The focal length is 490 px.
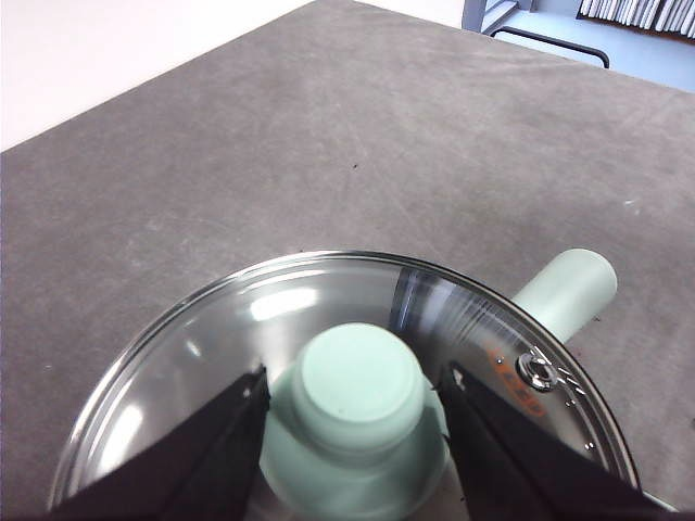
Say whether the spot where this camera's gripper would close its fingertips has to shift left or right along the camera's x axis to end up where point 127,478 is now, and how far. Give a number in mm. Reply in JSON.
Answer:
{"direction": "left", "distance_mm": 36}

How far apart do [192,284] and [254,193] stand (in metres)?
0.115

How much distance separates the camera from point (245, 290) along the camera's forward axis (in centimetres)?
17.7

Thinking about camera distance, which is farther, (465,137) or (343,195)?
(465,137)

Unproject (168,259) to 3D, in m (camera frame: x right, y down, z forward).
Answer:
(-0.146, -0.001, 0.386)

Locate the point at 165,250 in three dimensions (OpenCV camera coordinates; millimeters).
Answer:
(-151, -9, 393)

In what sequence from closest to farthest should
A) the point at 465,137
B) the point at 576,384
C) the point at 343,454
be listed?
the point at 343,454, the point at 576,384, the point at 465,137

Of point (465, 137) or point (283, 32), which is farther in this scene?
point (283, 32)

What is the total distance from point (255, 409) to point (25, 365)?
0.934 ft

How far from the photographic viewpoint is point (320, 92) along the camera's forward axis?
1.899 feet

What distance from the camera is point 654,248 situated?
0.419 meters

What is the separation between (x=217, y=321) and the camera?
0.561 feet

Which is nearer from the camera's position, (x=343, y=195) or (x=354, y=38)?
(x=343, y=195)

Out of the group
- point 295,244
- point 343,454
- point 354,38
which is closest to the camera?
point 343,454

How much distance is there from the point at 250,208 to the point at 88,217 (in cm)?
13.3

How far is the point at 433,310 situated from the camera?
178mm

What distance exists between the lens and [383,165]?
0.486 meters

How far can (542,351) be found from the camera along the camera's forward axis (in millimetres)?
163

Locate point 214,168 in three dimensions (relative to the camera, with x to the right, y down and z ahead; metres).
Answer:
(-0.134, -0.088, 0.470)

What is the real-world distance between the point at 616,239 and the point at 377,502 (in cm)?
39.2

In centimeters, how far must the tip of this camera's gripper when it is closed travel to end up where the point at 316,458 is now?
2.3

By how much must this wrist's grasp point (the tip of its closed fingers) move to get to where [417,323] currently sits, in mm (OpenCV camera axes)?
(21, -7, 55)

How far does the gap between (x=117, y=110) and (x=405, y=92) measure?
321mm

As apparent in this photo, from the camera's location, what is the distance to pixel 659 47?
8.703 feet

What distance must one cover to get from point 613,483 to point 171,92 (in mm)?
594

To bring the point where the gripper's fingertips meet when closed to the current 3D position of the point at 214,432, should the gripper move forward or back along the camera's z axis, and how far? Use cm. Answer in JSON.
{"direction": "back", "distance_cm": 3.4}

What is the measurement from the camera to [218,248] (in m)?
0.398
